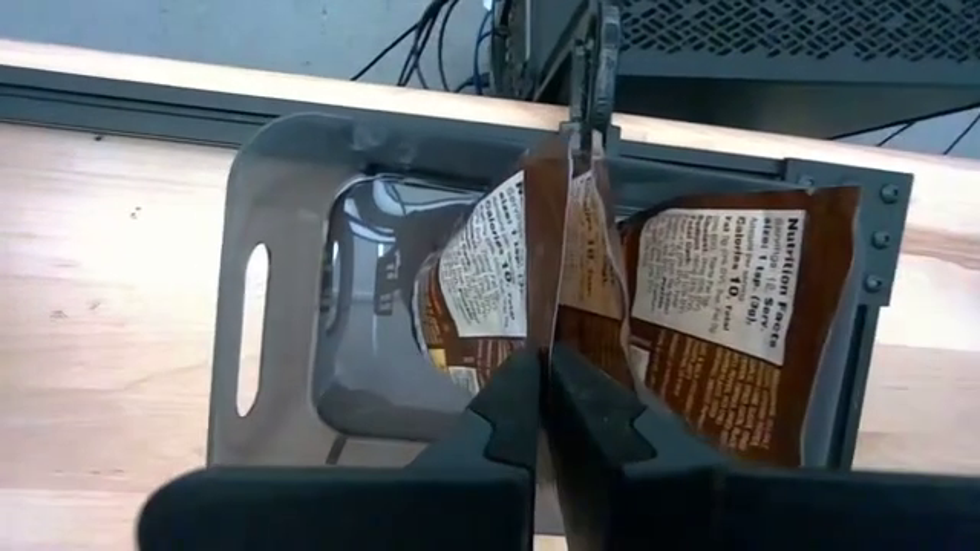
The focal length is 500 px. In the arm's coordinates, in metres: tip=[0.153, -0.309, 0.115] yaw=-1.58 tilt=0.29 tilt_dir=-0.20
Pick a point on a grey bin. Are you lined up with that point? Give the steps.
Grey bin: pixel (356, 184)
Going straight down, the gripper lands at: (499, 299)
Gap right in the picture ≈ -0.064 m
Gap up in the picture ≈ 0.052 m
Picture right, in the arm's axes = (cos(yaw), sin(yaw)) = (cos(-1.58), sin(-1.58)) = (-0.009, -1.000)
Picture up, in the arm's axes = (-sin(yaw), cos(yaw)) = (1.000, -0.009)
Move = gap right × picture right + gap up × picture up = -0.064 × (-0.009, -1.000) + 0.052 × (1.000, -0.009) = (0.053, 0.064) m
New position = tip + move = (0.153, -0.309) + (0.053, 0.064) = (0.206, -0.245) m
Length of the move = √(0.053² + 0.064²) = 0.083 m
Lined up (within 0.02 m)? 0.083 ≥ 0.02, so no
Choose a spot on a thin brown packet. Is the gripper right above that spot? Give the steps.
Thin brown packet: pixel (740, 257)
Going straight down, the gripper lands at: (499, 299)
Gap right in the picture ≈ 0.063 m
Gap up in the picture ≈ 0.023 m
Picture right, in the arm's axes = (cos(yaw), sin(yaw)) = (cos(-1.58), sin(-1.58)) = (-0.009, -1.000)
Picture up, in the arm's axes = (-sin(yaw), cos(yaw)) = (1.000, -0.009)
Move = gap right × picture right + gap up × picture up = 0.063 × (-0.009, -1.000) + 0.023 × (1.000, -0.009) = (0.022, -0.063) m
New position = tip + move = (0.153, -0.309) + (0.022, -0.063) = (0.175, -0.372) m
Length of the move = √(0.022² + (-0.063)²) = 0.067 m
Lined up (within 0.02 m)? 0.067 ≥ 0.02, so no
